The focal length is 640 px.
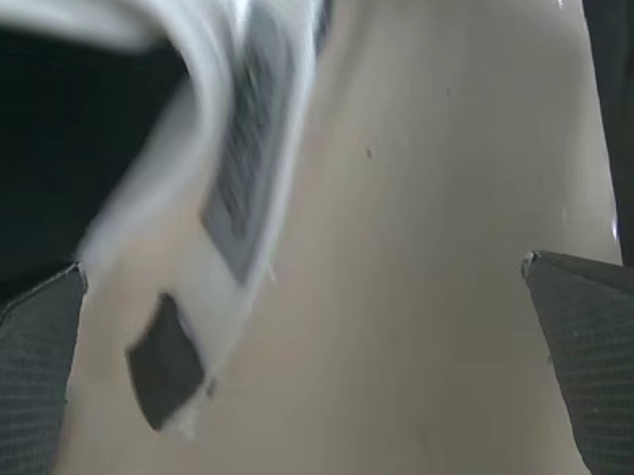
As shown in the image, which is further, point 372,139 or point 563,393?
point 372,139

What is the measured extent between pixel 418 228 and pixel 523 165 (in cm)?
6.9

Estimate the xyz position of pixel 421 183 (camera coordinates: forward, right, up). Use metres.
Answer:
(0.211, 0.033, 0.017)

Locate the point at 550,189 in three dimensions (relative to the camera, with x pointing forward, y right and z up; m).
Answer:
(0.246, 0.086, 0.017)

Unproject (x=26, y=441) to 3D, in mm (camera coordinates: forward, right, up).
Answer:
(73, -35, -25)

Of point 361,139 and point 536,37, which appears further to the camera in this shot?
point 536,37

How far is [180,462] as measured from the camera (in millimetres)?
122

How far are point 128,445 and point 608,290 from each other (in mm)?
87

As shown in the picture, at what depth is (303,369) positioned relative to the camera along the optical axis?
0.150 meters

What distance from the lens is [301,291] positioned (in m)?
0.162

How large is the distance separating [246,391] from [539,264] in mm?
68

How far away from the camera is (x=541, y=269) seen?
0.330 feet

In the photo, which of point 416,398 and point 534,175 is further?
point 534,175

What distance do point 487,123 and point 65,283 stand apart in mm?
194

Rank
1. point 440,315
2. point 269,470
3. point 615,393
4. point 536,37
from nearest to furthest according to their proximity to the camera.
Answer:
point 615,393 < point 269,470 < point 440,315 < point 536,37

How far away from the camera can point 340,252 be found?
0.578 ft

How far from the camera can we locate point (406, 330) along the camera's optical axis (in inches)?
6.84

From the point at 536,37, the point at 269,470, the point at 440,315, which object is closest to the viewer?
the point at 269,470

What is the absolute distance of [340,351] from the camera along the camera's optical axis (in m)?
0.158

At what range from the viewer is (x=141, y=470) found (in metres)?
0.118

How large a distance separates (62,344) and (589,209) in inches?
8.56

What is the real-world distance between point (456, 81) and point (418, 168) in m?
0.057

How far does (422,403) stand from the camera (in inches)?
6.41
